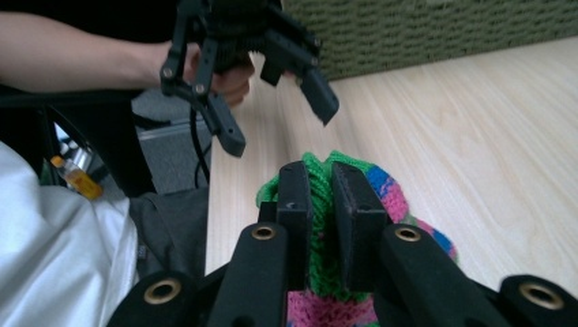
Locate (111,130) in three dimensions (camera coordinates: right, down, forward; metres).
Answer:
(-0.261, -0.049, 0.434)

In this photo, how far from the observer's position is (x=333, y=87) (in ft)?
1.181

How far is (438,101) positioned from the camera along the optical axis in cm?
31.8

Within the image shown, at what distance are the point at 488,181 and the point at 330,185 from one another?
20.9 centimetres

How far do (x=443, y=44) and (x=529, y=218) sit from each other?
0.220 metres

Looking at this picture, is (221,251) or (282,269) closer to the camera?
(282,269)

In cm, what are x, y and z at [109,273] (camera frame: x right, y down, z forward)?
(-17.9, 11.0, 29.5)

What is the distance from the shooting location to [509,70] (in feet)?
1.092

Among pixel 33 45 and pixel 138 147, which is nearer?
pixel 33 45

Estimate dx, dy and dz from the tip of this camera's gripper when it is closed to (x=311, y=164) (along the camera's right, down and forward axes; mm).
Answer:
(0, -6, 9)

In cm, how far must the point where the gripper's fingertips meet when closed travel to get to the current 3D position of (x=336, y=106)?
12.4

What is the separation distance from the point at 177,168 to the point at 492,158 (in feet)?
3.628

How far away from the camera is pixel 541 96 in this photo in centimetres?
30.0

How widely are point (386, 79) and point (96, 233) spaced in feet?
1.236

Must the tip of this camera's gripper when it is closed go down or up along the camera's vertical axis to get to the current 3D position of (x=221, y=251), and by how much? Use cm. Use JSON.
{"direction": "down", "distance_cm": 6.6}

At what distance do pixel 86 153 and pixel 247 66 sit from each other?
1253 mm

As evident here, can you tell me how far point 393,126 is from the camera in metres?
0.306

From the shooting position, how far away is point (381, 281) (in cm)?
7.1

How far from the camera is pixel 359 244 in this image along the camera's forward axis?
73mm

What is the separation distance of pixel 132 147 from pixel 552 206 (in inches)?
20.57

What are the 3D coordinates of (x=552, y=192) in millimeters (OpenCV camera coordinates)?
(209, 23, 233)

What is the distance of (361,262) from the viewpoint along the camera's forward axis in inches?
2.92

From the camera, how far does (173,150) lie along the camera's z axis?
1.243 meters

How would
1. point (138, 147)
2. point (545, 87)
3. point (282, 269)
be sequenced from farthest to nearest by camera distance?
point (138, 147) > point (545, 87) > point (282, 269)

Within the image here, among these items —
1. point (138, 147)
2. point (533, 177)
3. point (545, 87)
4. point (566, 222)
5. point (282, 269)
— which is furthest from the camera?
point (138, 147)

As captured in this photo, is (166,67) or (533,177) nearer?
(166,67)

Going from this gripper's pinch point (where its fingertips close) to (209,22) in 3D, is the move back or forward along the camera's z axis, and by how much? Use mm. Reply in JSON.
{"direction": "forward", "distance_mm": 102}
